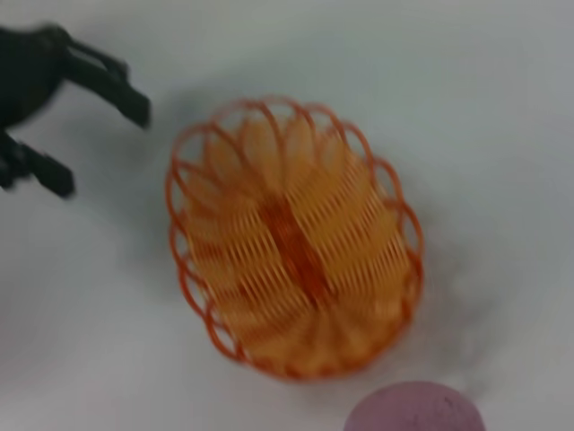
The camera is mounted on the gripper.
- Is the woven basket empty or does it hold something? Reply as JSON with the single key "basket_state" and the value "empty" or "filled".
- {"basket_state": "empty"}
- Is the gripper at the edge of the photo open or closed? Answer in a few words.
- It is open.
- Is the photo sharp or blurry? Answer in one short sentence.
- The photo is blurry.
- From where this photo was taken, how far away is the basket at pixel 291,237 in centimeters?
- 32.7 cm, roughly.
